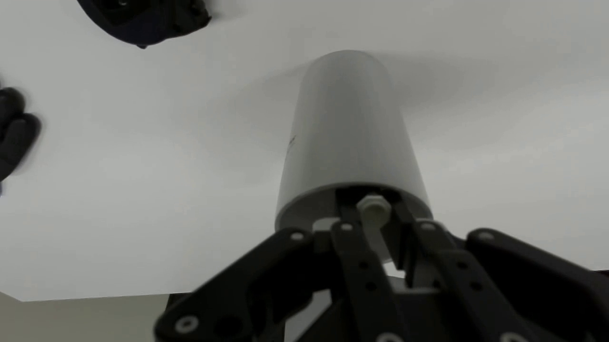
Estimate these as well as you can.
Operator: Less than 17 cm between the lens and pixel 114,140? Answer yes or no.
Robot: No
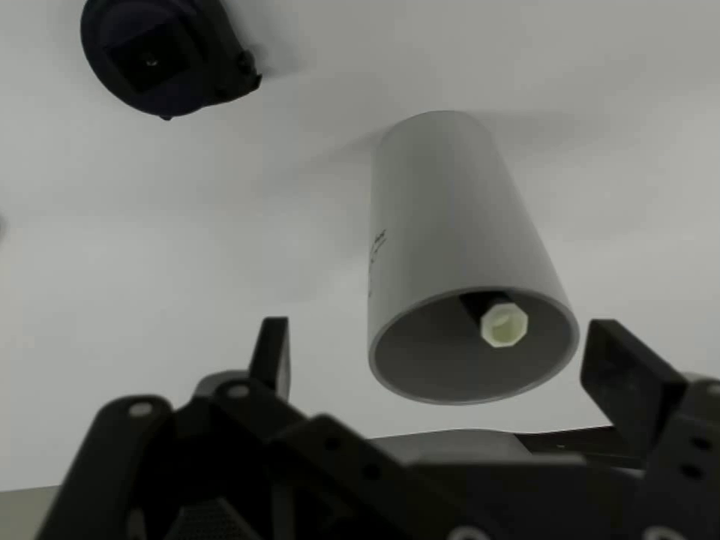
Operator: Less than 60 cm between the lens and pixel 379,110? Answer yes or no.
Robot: Yes
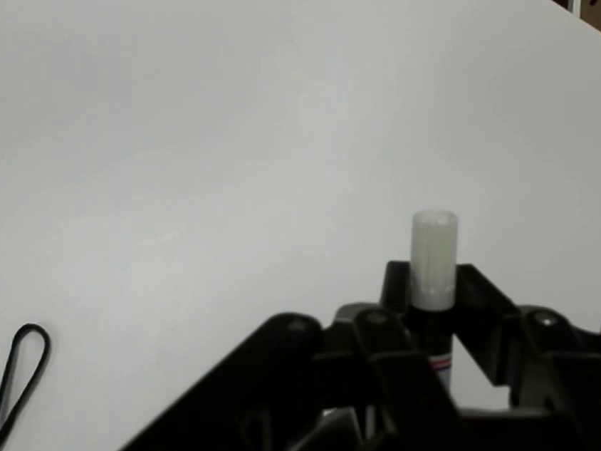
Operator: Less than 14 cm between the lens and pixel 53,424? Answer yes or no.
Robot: No
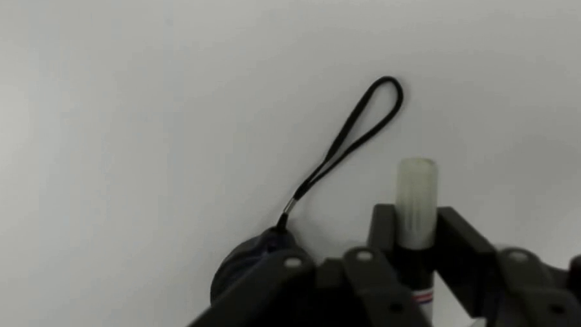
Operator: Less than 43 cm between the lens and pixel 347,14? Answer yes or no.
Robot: Yes
